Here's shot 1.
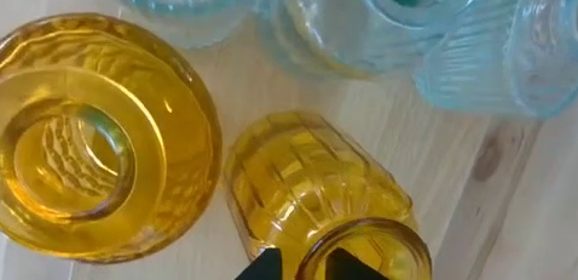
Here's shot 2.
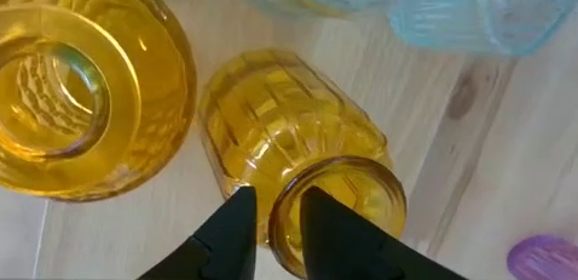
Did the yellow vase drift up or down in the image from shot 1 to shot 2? Up.
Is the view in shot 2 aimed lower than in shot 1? Yes.
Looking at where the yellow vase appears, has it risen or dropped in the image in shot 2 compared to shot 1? Risen.
